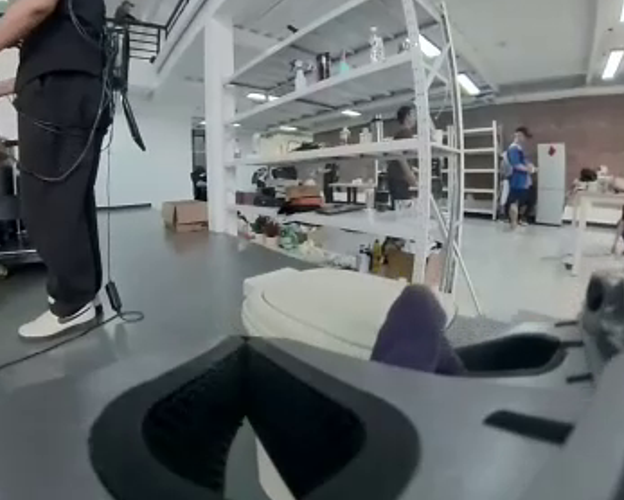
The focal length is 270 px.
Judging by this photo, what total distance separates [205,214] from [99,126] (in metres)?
2.107

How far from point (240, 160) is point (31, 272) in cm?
190.7

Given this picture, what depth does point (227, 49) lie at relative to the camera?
2.266 metres

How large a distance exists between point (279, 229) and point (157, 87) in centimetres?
374.6

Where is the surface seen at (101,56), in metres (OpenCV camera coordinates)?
(-0.696, -0.659, 0.594)

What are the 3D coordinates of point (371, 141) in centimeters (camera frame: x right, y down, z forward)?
(44.8, -76.1, 187.8)

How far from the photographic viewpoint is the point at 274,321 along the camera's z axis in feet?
1.047

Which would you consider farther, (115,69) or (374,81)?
(374,81)

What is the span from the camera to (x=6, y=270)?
102.6 centimetres

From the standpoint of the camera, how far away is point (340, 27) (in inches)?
57.02

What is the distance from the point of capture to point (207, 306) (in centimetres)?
118.3

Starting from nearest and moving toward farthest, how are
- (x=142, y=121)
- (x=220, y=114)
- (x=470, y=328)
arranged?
(x=470, y=328) → (x=220, y=114) → (x=142, y=121)

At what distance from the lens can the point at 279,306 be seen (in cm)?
33.7

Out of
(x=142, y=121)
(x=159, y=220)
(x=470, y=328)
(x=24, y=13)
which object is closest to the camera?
(x=24, y=13)

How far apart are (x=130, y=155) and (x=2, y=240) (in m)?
3.944

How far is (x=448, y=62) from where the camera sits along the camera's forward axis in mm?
1451

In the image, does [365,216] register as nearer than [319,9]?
Yes

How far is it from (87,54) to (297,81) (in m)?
1.500

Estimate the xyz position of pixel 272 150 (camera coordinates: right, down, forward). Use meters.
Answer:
(-0.300, -0.805, 2.082)

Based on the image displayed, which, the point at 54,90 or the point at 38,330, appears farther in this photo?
the point at 38,330

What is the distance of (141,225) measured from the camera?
2.938 metres

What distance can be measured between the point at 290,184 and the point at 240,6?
1935mm

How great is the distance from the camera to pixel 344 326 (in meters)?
0.294
